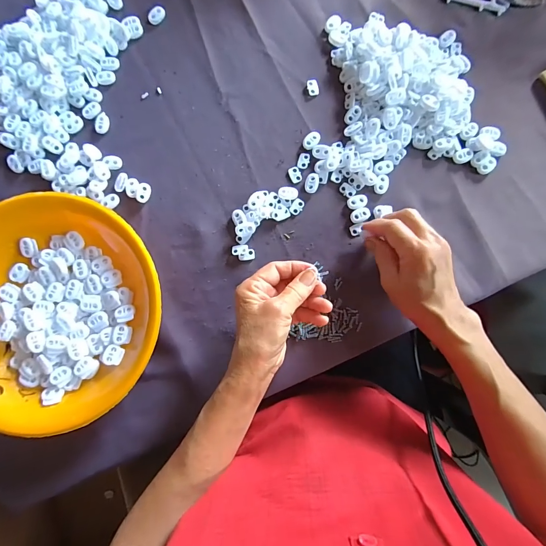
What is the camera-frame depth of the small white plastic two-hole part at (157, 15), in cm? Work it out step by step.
Opposite edges: (156, 5), (156, 25)
Physical size across the view ≈ 2.4 cm
Size in pixels = 25 - 5 = 20 px
Focal length ≈ 330 px
Distance = focal length * physical size / size in pixels = 330 * 2.4 / 20 = 39.6 cm
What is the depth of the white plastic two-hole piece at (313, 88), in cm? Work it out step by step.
Opposite edges: (312, 79), (312, 96)
Physical size across the view ≈ 2.1 cm
Size in pixels = 96 - 79 = 17 px
Distance = focal length * physical size / size in pixels = 330 * 2.1 / 17 = 40.8 cm
